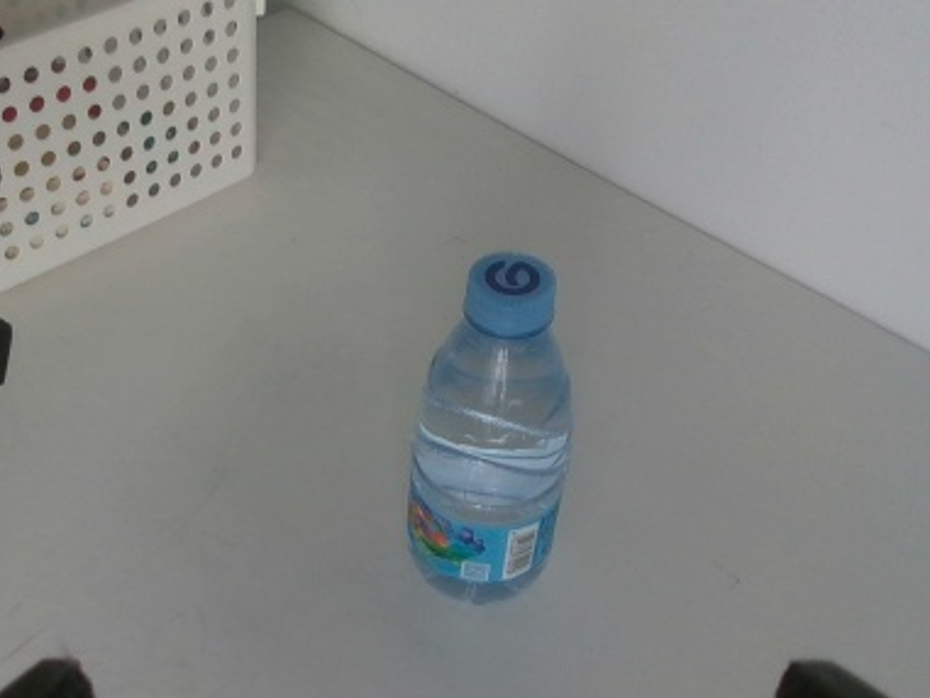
Of the two objects, the blue cap at (508, 306) and the bottle, the one with the shorter real length is the blue cap.
For the blue label at (482, 552) to end up where the blue cap at (508, 306) is, the camera-frame move is 0.2 cm to the right, 9.1 cm up and 7.5 cm back.
Along the image's vertical axis, the bottle is displaced from the blue label in this direction: up.
